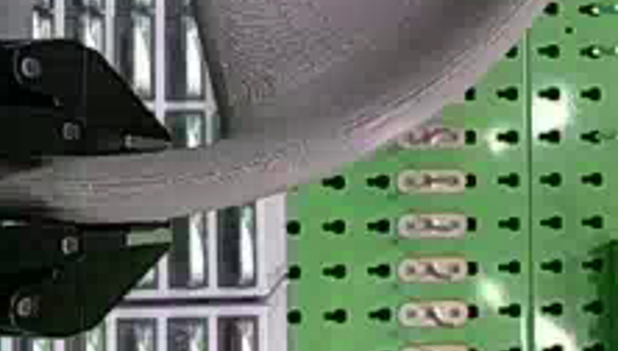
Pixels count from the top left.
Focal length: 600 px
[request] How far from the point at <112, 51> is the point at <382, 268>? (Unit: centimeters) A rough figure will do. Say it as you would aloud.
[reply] Thirty-four centimetres.
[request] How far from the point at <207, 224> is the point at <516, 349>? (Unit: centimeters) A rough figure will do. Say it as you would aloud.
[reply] Thirty-seven centimetres.
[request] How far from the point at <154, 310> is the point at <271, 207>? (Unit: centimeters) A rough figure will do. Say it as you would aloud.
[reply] Fourteen centimetres.
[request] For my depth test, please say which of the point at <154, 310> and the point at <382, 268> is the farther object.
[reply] The point at <382, 268>.
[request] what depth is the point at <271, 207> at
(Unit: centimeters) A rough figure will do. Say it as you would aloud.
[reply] Fifty-eight centimetres.
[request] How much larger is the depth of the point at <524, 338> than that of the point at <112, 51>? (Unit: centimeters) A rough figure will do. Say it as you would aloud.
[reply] Eleven centimetres.
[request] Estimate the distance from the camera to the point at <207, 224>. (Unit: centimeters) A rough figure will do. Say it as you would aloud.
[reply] Fifty-two centimetres.
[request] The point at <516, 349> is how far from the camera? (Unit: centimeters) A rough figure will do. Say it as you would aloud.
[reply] Sixty-four centimetres.
